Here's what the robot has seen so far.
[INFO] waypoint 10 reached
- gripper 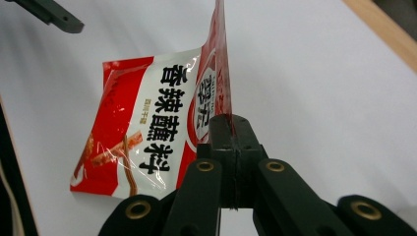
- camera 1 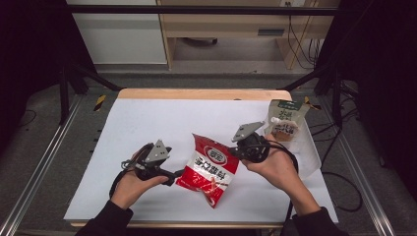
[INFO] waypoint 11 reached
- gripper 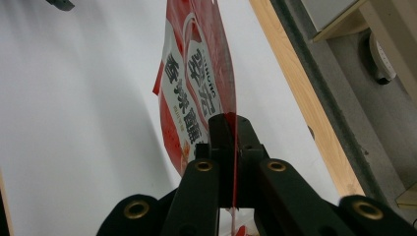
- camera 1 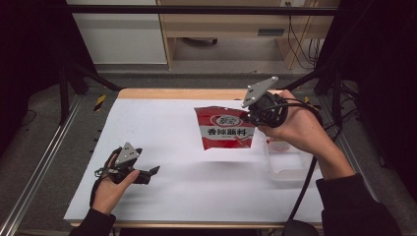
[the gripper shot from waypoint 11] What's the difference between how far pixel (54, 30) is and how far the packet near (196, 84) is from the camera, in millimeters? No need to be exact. 197 mm.
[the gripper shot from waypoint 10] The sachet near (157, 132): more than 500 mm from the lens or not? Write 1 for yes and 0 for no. 0
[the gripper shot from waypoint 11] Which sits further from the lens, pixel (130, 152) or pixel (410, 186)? Pixel (410, 186).
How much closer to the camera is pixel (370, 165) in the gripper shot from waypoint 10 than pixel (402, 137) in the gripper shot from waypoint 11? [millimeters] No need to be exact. 1224 mm.
